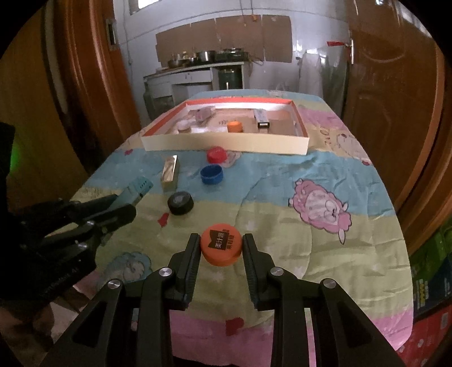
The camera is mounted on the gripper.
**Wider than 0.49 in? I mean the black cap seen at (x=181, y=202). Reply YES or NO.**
YES

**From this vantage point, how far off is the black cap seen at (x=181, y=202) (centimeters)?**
19.5 cm

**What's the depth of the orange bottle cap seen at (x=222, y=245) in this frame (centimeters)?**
11.5 cm

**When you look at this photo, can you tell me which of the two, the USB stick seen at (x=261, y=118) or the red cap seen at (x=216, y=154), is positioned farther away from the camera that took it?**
the USB stick

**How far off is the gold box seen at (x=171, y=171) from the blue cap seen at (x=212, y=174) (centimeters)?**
5.7 cm

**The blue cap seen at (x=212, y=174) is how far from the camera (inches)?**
9.2 in

